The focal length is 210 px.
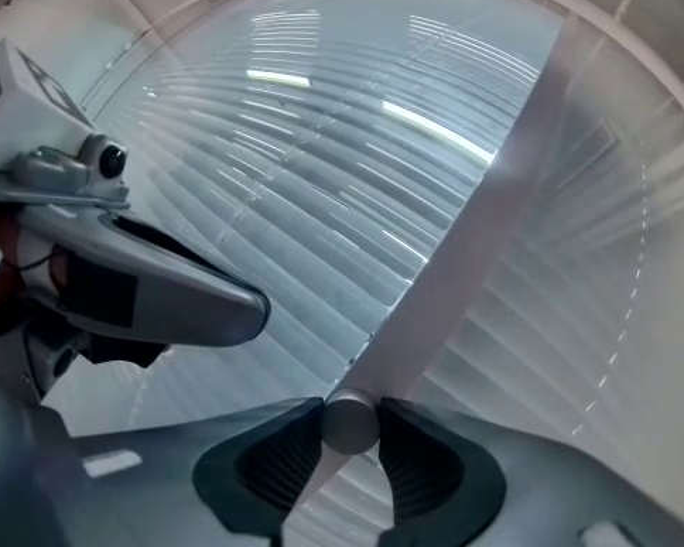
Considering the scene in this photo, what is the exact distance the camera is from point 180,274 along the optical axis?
0.220ft

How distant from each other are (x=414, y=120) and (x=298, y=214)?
0.464 feet

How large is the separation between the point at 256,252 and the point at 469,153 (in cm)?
20.4

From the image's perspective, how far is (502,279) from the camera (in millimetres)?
132

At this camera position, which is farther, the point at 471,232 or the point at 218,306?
the point at 471,232

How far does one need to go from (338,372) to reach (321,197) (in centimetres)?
14.0

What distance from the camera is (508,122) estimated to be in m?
0.165

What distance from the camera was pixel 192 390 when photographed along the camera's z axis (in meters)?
0.160

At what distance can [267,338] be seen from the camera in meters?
0.159

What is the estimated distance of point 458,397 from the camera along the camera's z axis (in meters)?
0.122

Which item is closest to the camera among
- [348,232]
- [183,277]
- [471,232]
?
[183,277]

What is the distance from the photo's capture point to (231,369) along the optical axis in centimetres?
15.8

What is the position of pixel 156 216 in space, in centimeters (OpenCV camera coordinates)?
(-22.4, -7.4, 21.1)

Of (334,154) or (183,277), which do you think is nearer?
(183,277)

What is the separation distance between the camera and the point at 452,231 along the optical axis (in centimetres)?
11.9

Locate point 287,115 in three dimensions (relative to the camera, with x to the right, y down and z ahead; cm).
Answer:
(-5.9, -17.4, 20.5)

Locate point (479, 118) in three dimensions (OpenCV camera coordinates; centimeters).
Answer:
(13.4, -15.8, 16.7)

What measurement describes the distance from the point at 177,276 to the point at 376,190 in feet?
0.491

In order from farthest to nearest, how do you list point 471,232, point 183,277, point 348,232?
point 348,232 → point 471,232 → point 183,277

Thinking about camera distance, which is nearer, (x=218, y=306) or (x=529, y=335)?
(x=218, y=306)

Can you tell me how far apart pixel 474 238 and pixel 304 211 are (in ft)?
0.421

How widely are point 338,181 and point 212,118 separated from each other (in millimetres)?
223

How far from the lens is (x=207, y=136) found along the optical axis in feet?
0.735
